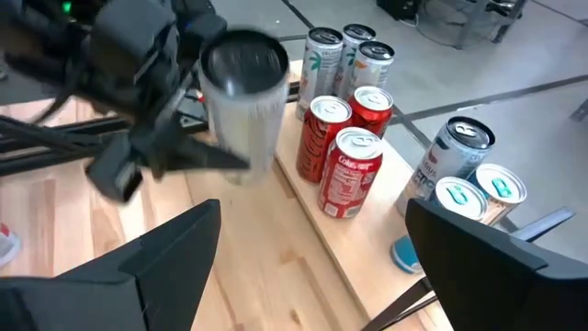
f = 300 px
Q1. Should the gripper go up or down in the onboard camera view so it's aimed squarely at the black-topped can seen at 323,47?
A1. up

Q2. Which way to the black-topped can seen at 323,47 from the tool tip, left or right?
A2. right

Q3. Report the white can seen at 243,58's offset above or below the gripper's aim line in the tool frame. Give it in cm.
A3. up by 5

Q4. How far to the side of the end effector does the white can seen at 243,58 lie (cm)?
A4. left by 4

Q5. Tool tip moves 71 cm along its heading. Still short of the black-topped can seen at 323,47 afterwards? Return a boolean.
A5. False

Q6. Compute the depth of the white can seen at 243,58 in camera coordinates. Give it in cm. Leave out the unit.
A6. 18

